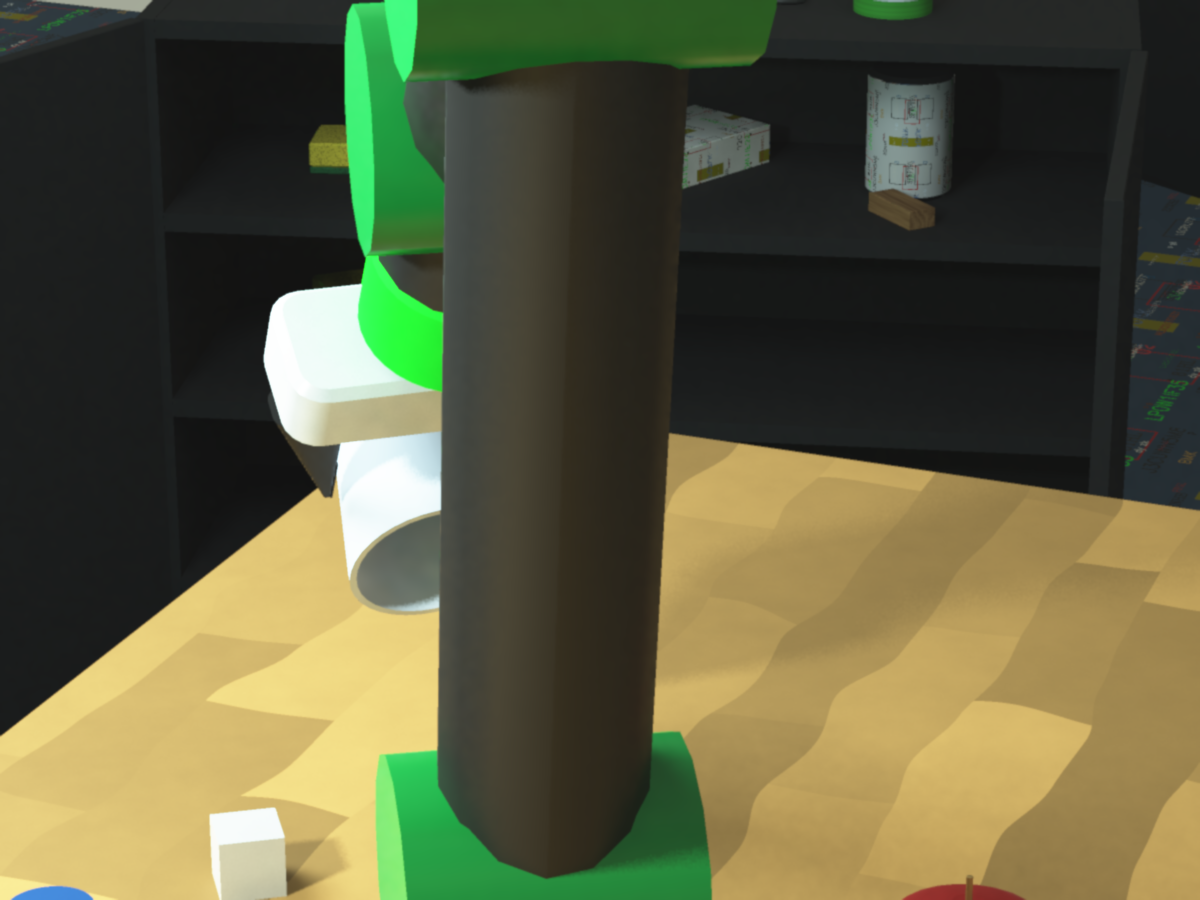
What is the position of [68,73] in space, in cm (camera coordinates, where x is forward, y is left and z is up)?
(290.3, 43.5, 30.8)

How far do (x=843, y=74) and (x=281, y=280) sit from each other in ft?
1.855

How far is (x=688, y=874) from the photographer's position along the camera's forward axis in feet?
3.809

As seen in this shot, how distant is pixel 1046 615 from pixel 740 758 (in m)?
0.214

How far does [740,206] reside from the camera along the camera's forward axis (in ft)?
9.977

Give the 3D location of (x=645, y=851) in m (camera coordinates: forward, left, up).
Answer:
(1.161, -0.015, -0.131)

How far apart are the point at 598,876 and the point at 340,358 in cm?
30.6

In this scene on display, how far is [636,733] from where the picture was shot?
1141 millimetres

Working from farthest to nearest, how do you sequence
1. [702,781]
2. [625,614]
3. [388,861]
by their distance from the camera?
[702,781] > [388,861] > [625,614]

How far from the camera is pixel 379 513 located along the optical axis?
4.751 feet

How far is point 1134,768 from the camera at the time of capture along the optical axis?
1538 mm

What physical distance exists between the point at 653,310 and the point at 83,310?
1981 mm

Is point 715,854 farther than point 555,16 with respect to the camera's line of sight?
Yes

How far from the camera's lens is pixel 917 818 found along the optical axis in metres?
1.495

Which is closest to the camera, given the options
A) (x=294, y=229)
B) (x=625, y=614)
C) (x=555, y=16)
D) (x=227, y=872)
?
(x=555, y=16)

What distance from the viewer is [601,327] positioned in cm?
104.3

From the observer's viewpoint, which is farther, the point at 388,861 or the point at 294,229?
the point at 294,229

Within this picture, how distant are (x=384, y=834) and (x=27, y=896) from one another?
121mm

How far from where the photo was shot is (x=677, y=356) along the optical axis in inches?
125.47

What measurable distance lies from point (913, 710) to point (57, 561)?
1.552 metres

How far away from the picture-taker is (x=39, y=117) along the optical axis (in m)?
2.887

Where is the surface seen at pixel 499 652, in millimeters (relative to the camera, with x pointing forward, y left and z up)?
(1109, 31, -63)

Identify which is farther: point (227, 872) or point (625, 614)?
point (227, 872)
